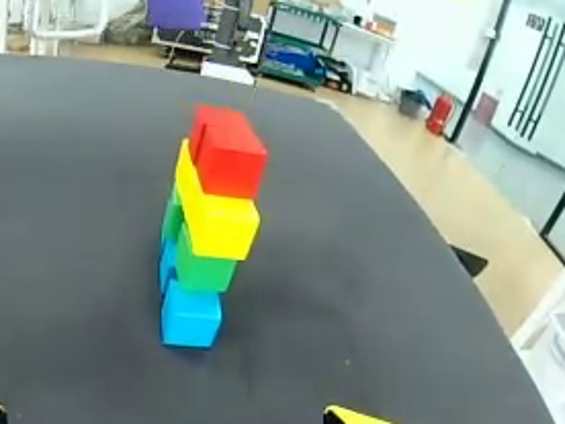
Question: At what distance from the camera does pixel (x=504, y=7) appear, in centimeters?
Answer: The depth is 371 centimeters.

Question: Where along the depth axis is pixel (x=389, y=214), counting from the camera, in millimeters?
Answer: Maybe 518 millimeters.

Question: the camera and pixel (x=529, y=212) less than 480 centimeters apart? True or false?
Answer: true

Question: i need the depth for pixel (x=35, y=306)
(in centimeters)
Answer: Looks like 23 centimeters.

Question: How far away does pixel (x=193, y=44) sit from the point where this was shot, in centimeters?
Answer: About 355 centimeters.

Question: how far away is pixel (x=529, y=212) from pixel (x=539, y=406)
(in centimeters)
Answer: roughly 379 centimeters

